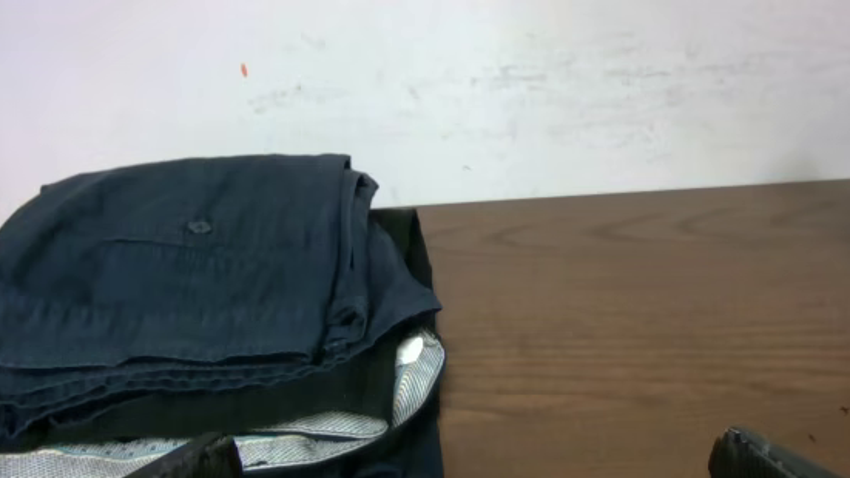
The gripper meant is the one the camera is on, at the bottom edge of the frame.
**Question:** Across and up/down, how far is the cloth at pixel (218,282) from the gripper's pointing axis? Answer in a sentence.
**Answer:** In the tool frame, pointing the fingers straight at the cloth at pixel (218,282) calls for a shift of 0.152 m left and 0.059 m down.

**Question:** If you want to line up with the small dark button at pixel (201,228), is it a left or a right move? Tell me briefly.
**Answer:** Left, that's it.

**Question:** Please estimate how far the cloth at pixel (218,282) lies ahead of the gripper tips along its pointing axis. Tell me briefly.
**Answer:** Looks like 0.191 m.

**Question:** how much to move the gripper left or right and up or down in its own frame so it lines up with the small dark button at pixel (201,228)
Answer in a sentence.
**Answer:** In the gripper frame, pointing the fingers straight at the small dark button at pixel (201,228) calls for a shift of 0.177 m left and 0.040 m down.

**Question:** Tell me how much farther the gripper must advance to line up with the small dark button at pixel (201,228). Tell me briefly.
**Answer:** 0.229 m from the fingertips.

